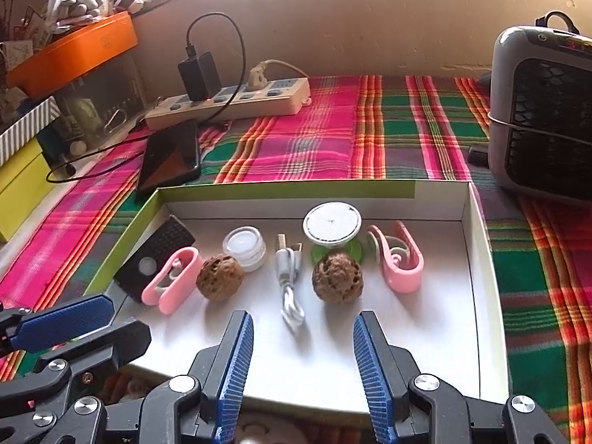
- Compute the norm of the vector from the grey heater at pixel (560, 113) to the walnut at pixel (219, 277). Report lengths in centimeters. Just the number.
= 25.0
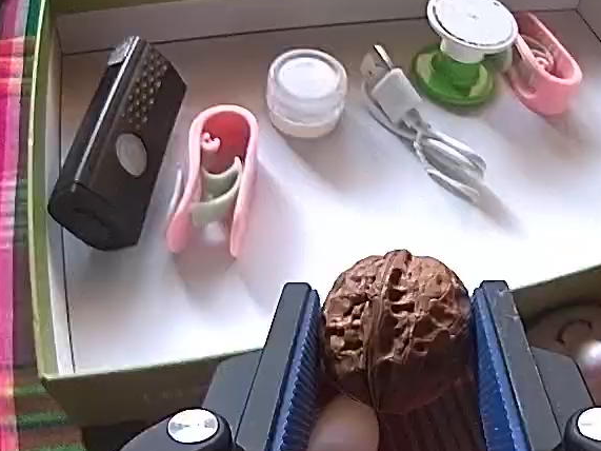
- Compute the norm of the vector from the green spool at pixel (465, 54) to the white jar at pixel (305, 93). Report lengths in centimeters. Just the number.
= 6.3
